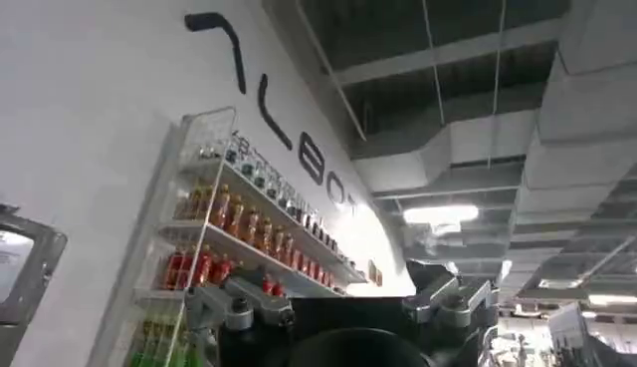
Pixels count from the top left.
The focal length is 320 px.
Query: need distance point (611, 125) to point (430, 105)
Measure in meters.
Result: 0.763 m.
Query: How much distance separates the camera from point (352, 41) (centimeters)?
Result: 151.3 cm.
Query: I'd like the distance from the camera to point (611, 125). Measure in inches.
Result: 53.9 in.
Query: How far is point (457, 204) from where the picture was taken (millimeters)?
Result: 2170 mm.
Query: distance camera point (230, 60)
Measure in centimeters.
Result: 96.6 cm.
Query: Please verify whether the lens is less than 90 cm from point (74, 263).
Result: Yes.
